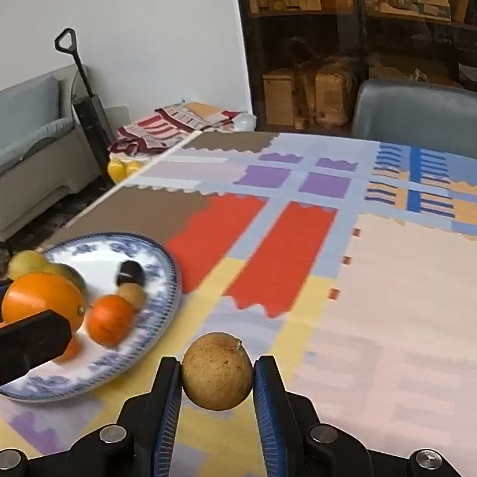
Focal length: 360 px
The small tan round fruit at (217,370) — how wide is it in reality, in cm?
2.4
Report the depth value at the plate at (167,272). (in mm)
324
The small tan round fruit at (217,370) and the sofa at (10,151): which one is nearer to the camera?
small tan round fruit
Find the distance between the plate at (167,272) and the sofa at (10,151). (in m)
1.712
